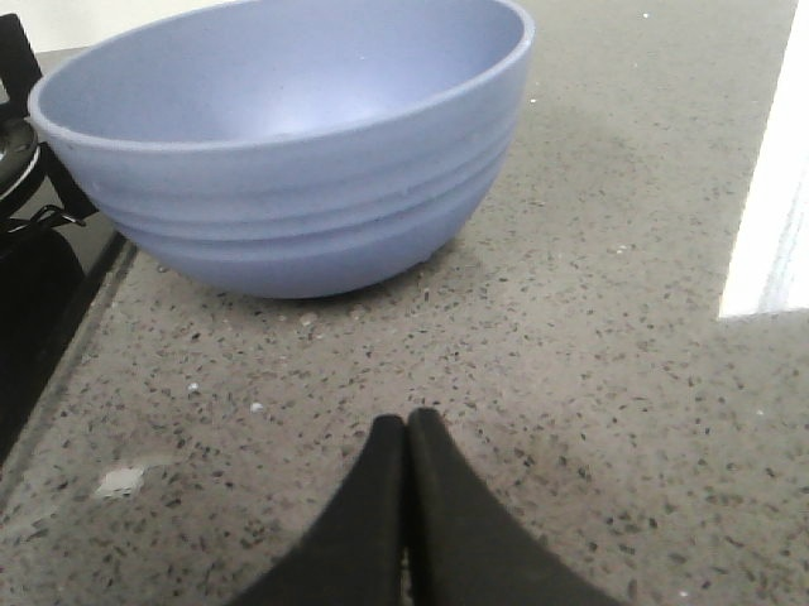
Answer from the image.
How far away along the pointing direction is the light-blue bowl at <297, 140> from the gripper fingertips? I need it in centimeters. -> 3.7 cm
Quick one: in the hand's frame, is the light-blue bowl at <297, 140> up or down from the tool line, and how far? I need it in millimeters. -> up: 54 mm
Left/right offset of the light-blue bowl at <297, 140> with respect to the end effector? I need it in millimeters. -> left: 24 mm
